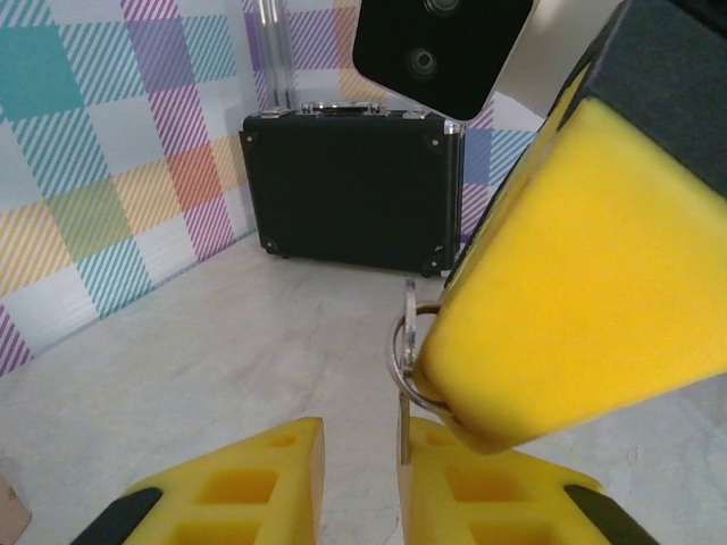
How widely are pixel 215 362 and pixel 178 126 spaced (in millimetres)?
373

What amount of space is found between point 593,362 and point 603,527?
2.4 centimetres

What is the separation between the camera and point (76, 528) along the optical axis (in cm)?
33.9

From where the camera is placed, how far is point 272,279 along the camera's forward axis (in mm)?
646

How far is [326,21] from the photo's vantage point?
2.333ft

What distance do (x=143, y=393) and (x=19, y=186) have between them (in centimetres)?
27.6

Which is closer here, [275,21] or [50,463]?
[50,463]

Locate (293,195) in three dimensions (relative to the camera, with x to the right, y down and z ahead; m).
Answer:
(-0.088, -0.108, 0.617)

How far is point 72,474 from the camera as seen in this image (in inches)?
15.02

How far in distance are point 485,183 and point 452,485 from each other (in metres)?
0.682

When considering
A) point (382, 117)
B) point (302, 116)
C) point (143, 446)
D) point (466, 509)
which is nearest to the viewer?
point (466, 509)

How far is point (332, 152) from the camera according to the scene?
1.843 ft

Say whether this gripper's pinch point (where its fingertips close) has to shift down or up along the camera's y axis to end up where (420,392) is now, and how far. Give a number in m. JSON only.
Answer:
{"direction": "up", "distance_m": 0.020}

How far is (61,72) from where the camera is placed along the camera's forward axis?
51.3cm

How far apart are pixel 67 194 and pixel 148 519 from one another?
1.969ft

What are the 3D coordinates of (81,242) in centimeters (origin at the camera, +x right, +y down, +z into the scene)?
(-35.4, -4.0, 56.7)

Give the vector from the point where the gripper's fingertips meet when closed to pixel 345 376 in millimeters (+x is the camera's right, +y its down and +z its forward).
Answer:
(-12, 71, 368)

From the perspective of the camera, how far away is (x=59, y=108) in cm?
51.8

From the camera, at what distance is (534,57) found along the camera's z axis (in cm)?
12.3

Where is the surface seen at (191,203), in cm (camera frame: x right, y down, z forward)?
(-26.2, -11.1, 70.4)

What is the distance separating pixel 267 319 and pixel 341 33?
1.555ft

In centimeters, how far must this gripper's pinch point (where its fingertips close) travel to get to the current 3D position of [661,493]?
34.8

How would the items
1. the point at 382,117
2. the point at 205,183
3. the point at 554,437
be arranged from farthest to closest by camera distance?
the point at 205,183, the point at 382,117, the point at 554,437

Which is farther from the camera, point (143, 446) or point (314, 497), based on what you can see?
point (143, 446)

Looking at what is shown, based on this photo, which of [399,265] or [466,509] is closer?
[466,509]

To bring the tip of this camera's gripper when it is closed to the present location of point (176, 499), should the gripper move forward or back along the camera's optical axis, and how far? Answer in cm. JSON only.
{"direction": "back", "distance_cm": 3.2}

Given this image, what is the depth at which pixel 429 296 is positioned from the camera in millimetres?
573
